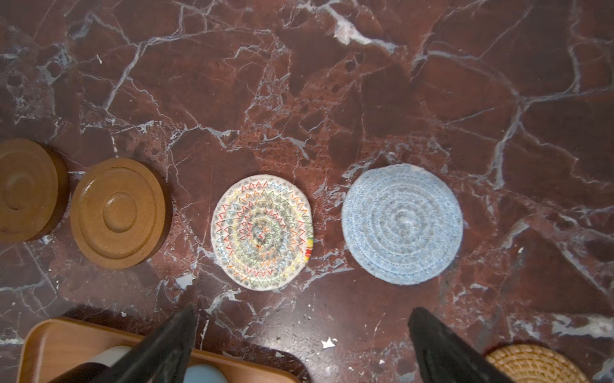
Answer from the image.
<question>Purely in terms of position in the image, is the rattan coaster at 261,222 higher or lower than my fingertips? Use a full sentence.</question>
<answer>The rattan coaster at 261,222 is higher in the image.</answer>
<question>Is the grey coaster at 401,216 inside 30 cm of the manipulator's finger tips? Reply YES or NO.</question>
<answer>YES</answer>
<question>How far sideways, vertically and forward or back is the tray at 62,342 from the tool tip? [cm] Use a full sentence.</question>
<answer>Using the gripper's own axes, the move from the fingertips to the tray at 62,342 is 25.4 cm to the left, 15.4 cm down and 8.2 cm forward.</answer>
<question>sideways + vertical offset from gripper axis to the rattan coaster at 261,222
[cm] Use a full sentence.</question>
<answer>To center the rattan coaster at 261,222 on the tool axis, the gripper moves 3.5 cm to the left and 3.5 cm down.</answer>
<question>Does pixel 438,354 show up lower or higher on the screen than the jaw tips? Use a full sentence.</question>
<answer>Pixel 438,354 is lower in the photo.</answer>
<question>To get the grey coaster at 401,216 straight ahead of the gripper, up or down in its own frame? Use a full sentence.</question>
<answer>To aim directly at the grey coaster at 401,216, the end effector must shift, in its own frame, down.</answer>
